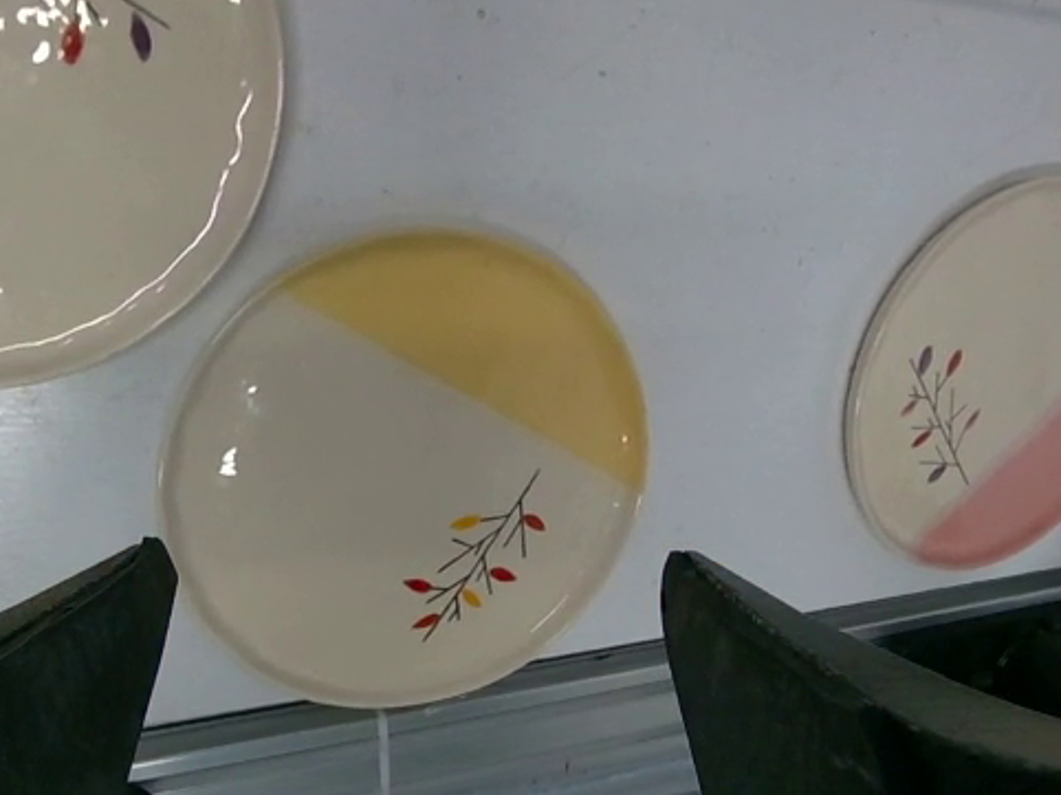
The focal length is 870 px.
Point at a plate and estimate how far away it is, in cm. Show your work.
Location: (403, 461)
Opposite edges: (236, 651), (575, 278)
Apparent size = √((575 − 236)² + (651 − 278)²) = 504 px
Physical size ≈ 21.0 cm
Distance = focal length × physical size / apparent size = 870 × 21.0 / 504 = 36.2 cm
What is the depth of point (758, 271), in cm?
38.7
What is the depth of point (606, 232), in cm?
35.7
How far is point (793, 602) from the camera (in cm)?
46.6
